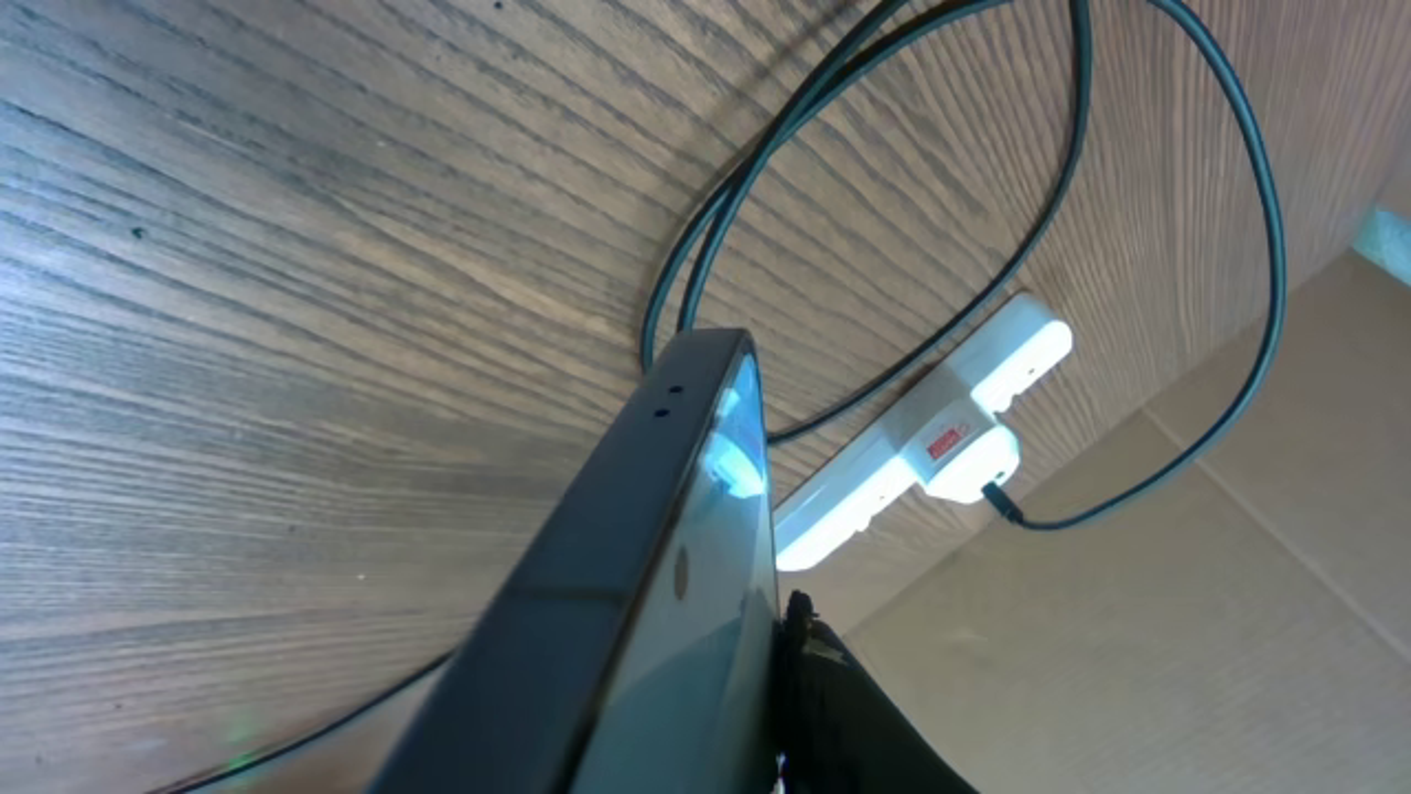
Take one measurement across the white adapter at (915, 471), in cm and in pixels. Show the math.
Actual span ≈ 19.6 cm
Edges: (808, 567), (1070, 334)
Span in the image = √((1070 - 808)² + (567 - 334)²) = 351 px
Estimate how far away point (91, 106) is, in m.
0.127
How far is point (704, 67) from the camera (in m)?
0.182
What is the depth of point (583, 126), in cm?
17.7
